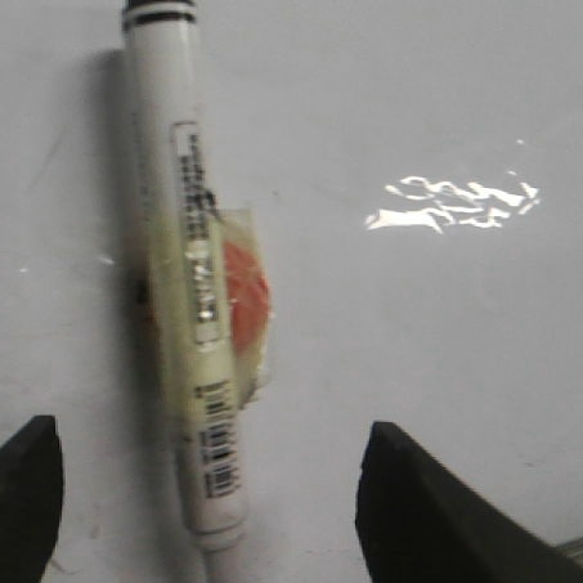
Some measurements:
For the fingertips to be even with the marker near 185,254, the arm must advance 2.5 cm.
I need to move sideways to line up with the marker near 185,254, and the move is 0.6 cm to the left.
